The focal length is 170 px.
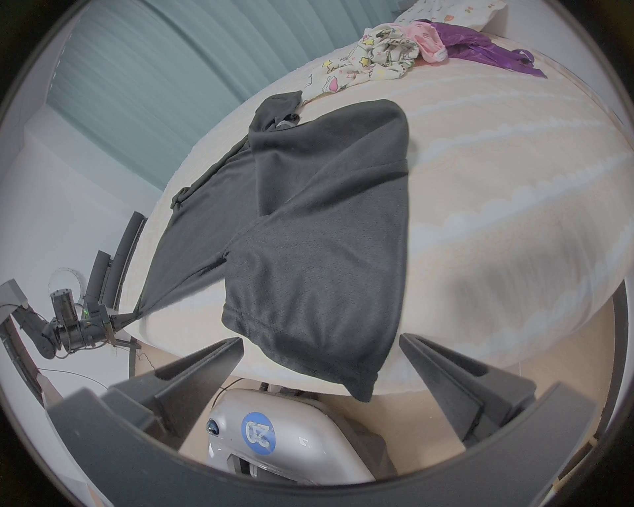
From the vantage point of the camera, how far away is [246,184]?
0.23 meters

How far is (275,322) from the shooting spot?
11.5 centimetres

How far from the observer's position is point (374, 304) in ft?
0.30

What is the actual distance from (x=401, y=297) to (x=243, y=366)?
144 millimetres

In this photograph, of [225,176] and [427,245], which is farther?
[225,176]

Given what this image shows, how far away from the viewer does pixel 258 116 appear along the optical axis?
27.9 cm

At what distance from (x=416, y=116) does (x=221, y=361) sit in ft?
0.89

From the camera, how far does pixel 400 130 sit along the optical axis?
0.365 feet

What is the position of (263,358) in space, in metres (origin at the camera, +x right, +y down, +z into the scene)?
(-0.043, 0.084, 0.122)

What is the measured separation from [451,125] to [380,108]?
0.269ft

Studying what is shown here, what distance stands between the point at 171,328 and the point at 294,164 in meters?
0.29

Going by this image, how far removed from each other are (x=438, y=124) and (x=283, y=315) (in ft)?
0.76

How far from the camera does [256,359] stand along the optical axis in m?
0.12

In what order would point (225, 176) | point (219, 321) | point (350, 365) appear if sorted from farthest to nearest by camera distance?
point (225, 176)
point (219, 321)
point (350, 365)

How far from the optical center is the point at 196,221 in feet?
0.91

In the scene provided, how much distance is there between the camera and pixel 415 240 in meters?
0.10

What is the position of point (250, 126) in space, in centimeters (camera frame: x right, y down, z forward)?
(-13.4, -25.6, 28.4)

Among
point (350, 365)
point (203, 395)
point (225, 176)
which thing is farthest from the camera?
point (225, 176)

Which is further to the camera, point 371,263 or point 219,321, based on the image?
point 219,321

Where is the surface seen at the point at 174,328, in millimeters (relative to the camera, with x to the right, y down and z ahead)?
(-212, 110, 196)

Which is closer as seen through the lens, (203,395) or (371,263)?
(203,395)

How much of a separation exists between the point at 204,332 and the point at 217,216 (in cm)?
16.8

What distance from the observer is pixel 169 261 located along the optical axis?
281mm
